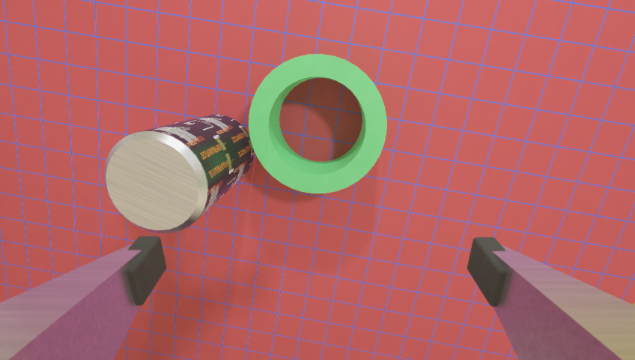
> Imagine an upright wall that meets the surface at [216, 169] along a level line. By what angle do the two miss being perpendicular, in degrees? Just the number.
90
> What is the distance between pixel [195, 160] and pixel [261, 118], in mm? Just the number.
78
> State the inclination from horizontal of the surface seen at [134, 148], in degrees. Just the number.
0
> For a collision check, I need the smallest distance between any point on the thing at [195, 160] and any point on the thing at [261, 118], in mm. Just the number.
12
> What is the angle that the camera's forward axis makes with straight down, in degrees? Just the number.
16
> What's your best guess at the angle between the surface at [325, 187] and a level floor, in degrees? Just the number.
0
